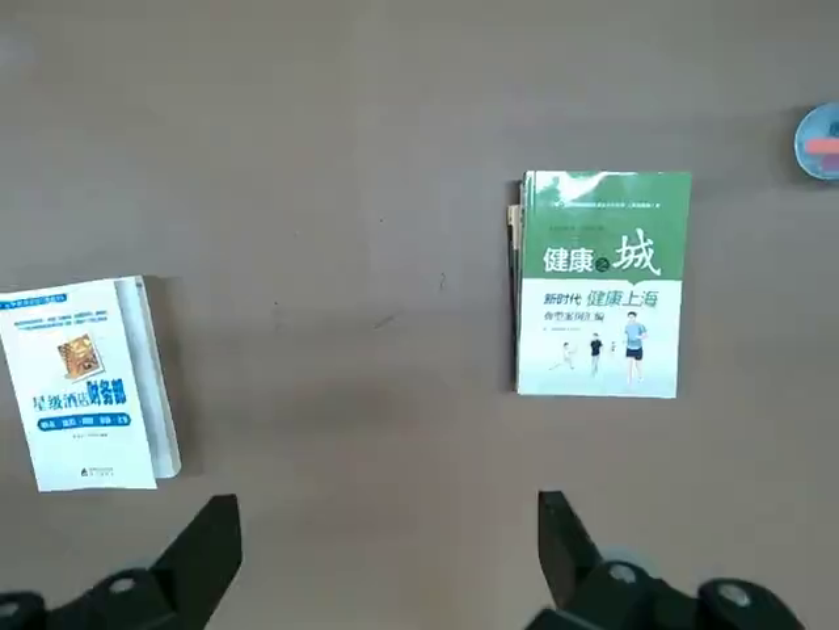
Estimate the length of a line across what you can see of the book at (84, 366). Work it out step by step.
True span ≈ 23.7 cm
Endpoints: (67, 284), (109, 488)
Span in pixels = √((109 − 67)² + (488 − 284)²) = 208 px
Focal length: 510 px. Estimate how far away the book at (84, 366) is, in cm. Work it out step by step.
Distance from the camera = focal length × true span ÷ span in pixels = 510 × 23.7 ÷ 208 = 58.1 cm
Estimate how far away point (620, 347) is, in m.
0.55
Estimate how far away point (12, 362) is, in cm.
57.5
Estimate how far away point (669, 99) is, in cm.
55.4
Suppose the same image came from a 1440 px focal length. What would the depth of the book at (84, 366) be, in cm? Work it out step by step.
Distance from the camera = focal length × true span ÷ span in pixels = 1440 × 23.7 ÷ 208 = 164.1 cm
